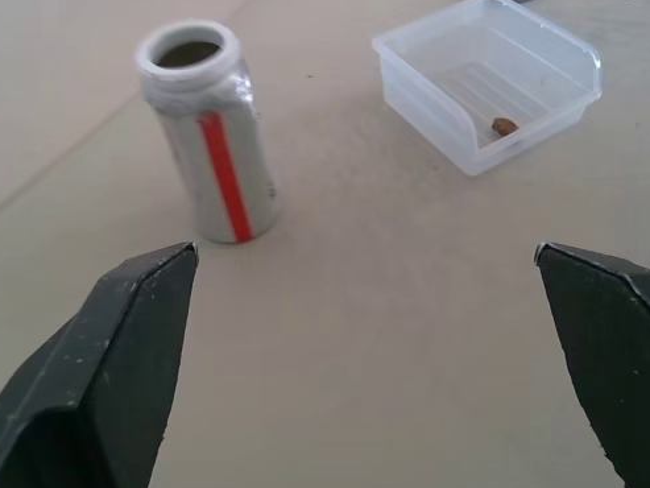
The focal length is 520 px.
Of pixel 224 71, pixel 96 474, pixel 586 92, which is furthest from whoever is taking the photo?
pixel 586 92

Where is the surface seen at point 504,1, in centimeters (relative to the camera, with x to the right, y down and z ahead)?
(11.7, -15.8, 33.3)

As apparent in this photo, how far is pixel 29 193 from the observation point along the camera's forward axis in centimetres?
30.0

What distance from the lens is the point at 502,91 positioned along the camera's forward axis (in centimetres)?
32.3

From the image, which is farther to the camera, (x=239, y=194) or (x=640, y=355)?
(x=239, y=194)

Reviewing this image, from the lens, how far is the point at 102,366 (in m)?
0.063

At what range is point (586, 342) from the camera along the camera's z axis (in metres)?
0.087

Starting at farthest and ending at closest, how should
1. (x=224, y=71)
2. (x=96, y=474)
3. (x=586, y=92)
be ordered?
(x=586, y=92) → (x=224, y=71) → (x=96, y=474)

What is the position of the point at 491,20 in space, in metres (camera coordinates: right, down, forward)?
(0.112, -0.151, 0.347)

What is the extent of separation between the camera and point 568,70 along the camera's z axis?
1.033ft

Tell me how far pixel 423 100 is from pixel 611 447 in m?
0.241

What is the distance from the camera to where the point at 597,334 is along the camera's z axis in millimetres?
83

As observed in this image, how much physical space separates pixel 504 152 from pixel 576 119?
55 mm

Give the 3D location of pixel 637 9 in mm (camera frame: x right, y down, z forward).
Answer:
(225, -169, 367)

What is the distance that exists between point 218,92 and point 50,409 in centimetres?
17.4

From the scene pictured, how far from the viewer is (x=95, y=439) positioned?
0.200ft

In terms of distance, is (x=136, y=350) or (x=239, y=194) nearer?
(x=136, y=350)

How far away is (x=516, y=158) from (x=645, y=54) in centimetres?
13.6

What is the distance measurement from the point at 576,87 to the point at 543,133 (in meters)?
0.046

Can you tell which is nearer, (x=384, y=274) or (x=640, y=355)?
(x=640, y=355)

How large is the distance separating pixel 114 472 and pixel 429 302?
0.622 feet

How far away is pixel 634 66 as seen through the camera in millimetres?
328

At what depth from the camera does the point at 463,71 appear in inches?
13.34
